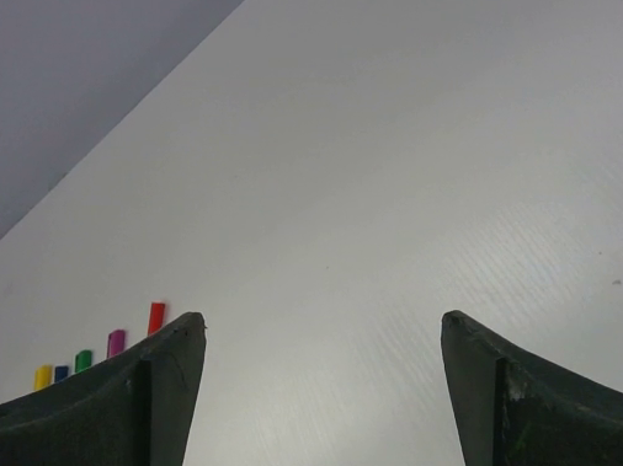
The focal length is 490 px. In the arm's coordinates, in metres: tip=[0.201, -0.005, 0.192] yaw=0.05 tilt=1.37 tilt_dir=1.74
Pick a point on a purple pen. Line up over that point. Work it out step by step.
Purple pen: pixel (116, 341)
Where the gripper would land: (482, 407)
Error right in the picture ≈ -0.351 m
Error up in the picture ≈ 0.095 m
Picture right, in the arm's axes = (cos(yaw), sin(yaw)) = (cos(0.05), sin(0.05)) = (0.999, 0.050)
Picture up, in the arm's axes = (-sin(yaw), cos(yaw)) = (-0.050, 0.999)
Move = error right · picture right + error up · picture up = -0.351 · (0.999, 0.050) + 0.095 · (-0.050, 0.999) = (-0.355, 0.077) m
Goal = tip + move = (0.201, -0.005) + (-0.355, 0.077) = (-0.154, 0.072) m
Distance to move = √((-0.355)² + 0.077²) = 0.363 m
Lined up to begin with (within 0.02 m)? 0.363 ≥ 0.02, so no
